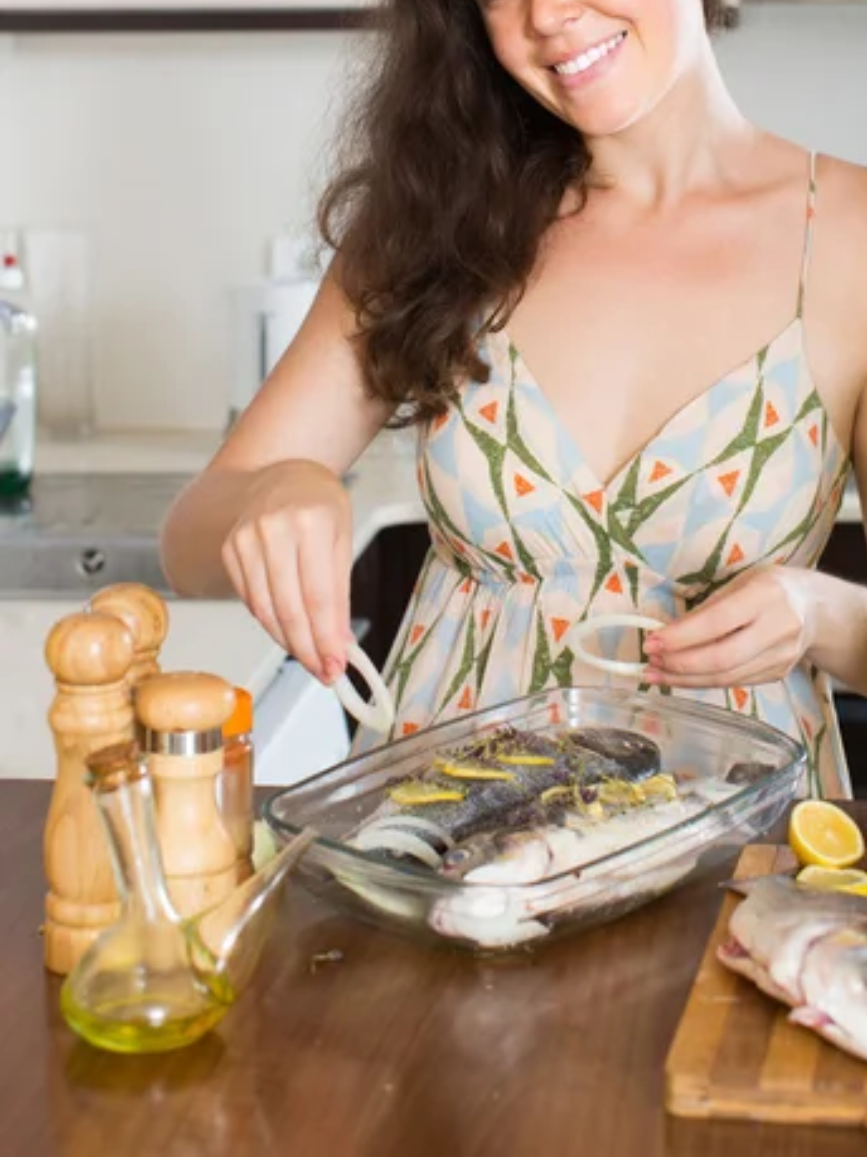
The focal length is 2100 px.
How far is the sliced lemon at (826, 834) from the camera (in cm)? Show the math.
Edge pixels: (788, 836), (863, 836)
True size ≈ 4.2 cm
Size in pixels = 863 - 788 = 75 px
Distance = focal length · true size / size in pixels = 2100 · 4.2 / 75 = 117.6 cm
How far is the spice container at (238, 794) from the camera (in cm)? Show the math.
Edge pixels: (240, 687), (240, 873)
True size ≈ 9.9 cm
Size in pixels = 873 - 687 = 186 px
Distance = focal length · true size / size in pixels = 2100 · 9.9 / 186 = 111.8 cm
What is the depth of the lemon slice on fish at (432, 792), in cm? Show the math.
Edge pixels: (388, 793), (465, 792)
True size ≈ 4.1 cm
Size in pixels = √((465 - 388)² + (793 - 792)²) = 77 px
Distance = focal length · true size / size in pixels = 2100 · 4.1 / 77 = 111.8 cm
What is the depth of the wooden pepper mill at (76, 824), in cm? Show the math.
Edge pixels: (78, 611), (75, 965)
True size ≈ 17.6 cm
Size in pixels = √((78 - 75)² + (965 - 611)²) = 354 px
Distance = focal length · true size / size in pixels = 2100 · 17.6 / 354 = 104.4 cm
